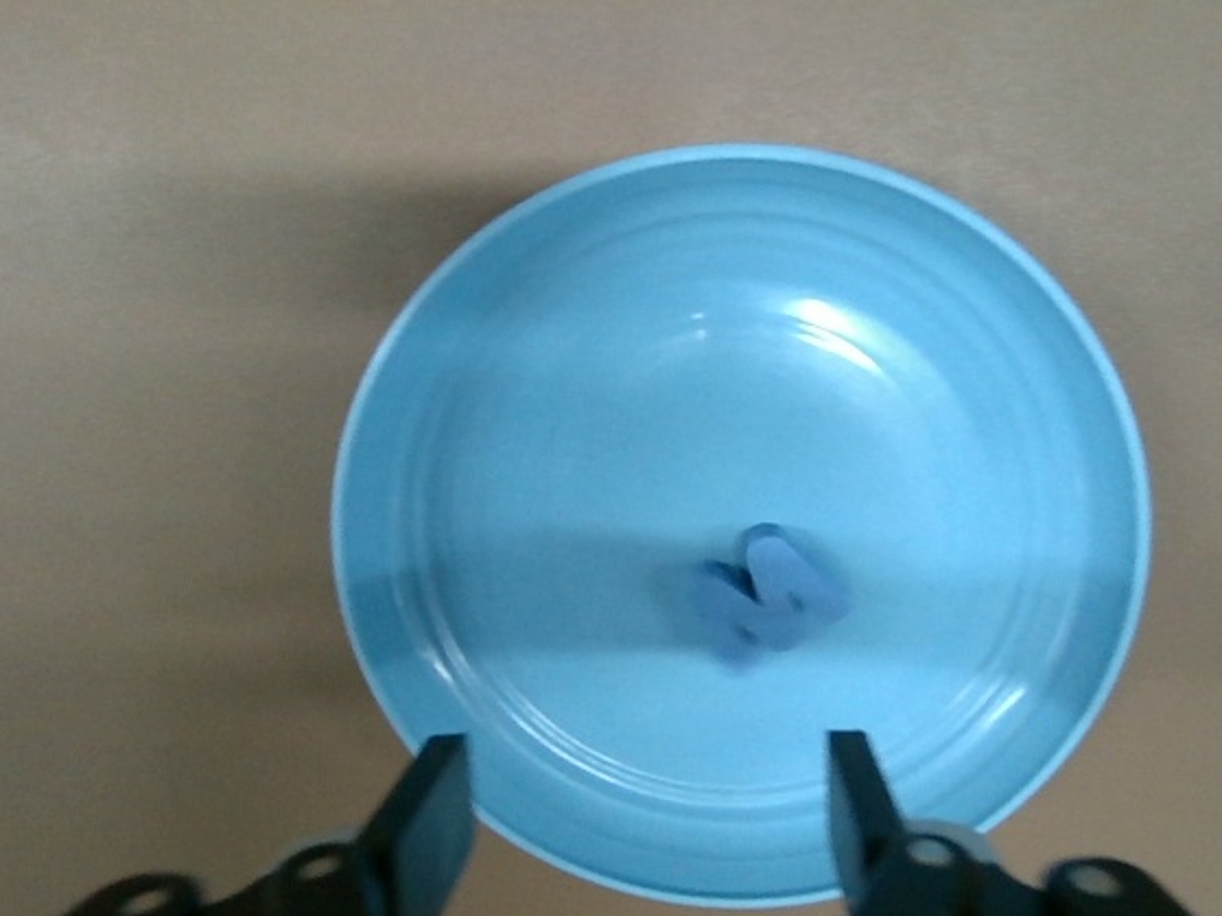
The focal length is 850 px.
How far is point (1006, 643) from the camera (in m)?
0.220
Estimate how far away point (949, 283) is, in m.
0.196
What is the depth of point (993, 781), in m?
0.220
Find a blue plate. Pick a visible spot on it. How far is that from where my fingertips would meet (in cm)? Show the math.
Where the fingertips would meet: pixel (648, 761), depth ≈ 16.4 cm
Blue plate: pixel (547, 298), depth ≈ 20.3 cm
Ahead = object depth − fingertip depth = 20.3 − 16.4 = 3.9 cm
Right of the fingertips ≈ -2.7 cm
Down from the fingertips ≈ -9.7 cm
Straight-line distance = √(ahead² + right² + down²) = √(3.9² + (-2.7)² + (-9.7)²) = 10.8 cm
